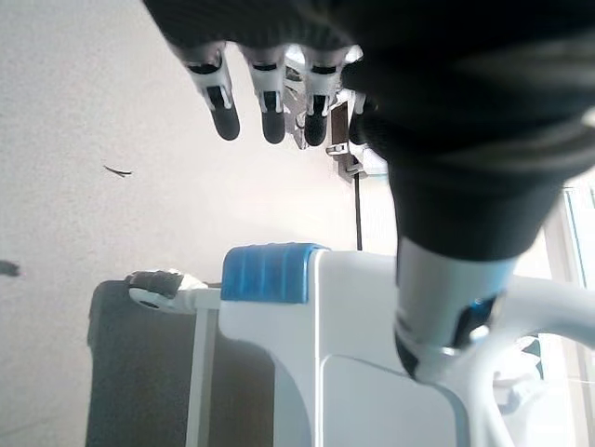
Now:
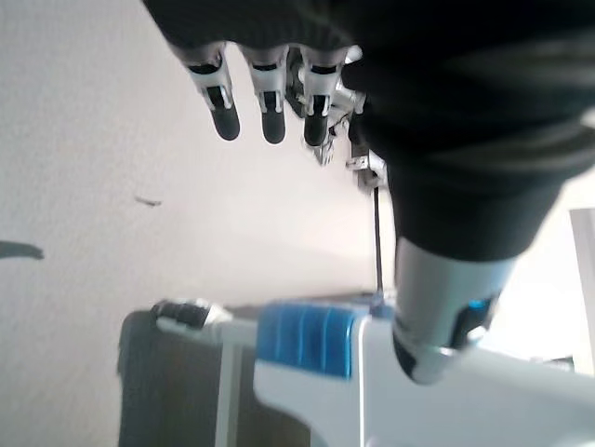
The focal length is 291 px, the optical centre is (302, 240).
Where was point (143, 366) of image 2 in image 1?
[115, 337]
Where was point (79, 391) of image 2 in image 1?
[47, 358]
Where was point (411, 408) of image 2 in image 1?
[363, 323]
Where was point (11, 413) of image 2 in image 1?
out of view
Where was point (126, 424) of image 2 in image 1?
[98, 395]
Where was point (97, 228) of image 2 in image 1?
[64, 195]
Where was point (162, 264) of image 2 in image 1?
[134, 236]
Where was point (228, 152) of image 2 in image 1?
[202, 130]
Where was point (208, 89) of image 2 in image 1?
on the gripper
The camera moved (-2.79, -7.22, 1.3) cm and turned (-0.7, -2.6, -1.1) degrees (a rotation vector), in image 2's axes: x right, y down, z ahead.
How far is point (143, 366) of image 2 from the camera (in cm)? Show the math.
Same point in image 1: (115, 337)
Lens distortion: small
Corrected for the turn = (115, 337) rotated by (0.7, 2.6, 1.1) degrees = (132, 327)
Shift in y = 327 − 366 = -39 px
Pixels from centre = 327 − 240 = 87 px
Depth = (focal length × move down − pixels from centre × move ahead) ÷ shift = (291 × (-7.22) − 87 × 1.3) ÷ (-39) = (-2101.02 − 113.1) ÷ (-39) = -2214.12 ÷ (-39) = 56.8 cm
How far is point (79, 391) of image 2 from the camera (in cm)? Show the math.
Same point in image 1: (47, 358)
Lens distortion: small
Corrected for the turn = (47, 358) rotated by (0.7, 2.6, 1.1) degrees = (69, 345)
Shift in y = 345 − 391 = -46 px
Pixels from centre = 345 − 240 = 105 px
Depth = (focal length × move down − pixels from centre × move ahead) ÷ shift = (291 × (-7.22) − 105 × 1.3) ÷ (-46) = (-2101.02 − 136.5) ÷ (-46) = -2237.52 ÷ (-46) = 48.6 cm
